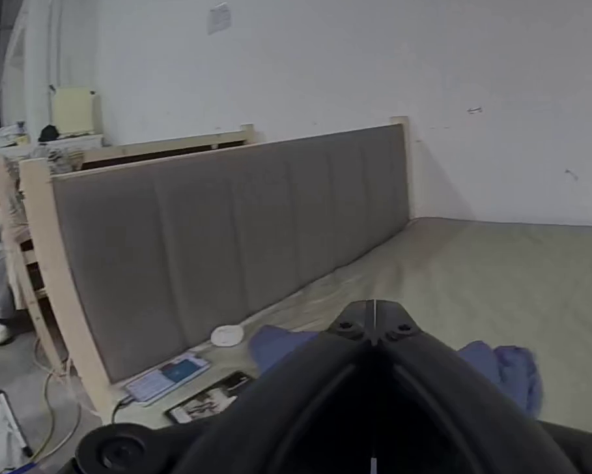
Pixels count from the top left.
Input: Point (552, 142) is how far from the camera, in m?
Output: 0.96 metres.
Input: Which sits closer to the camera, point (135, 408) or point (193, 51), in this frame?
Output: Point (135, 408).
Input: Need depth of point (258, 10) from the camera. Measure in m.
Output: 1.62 metres.
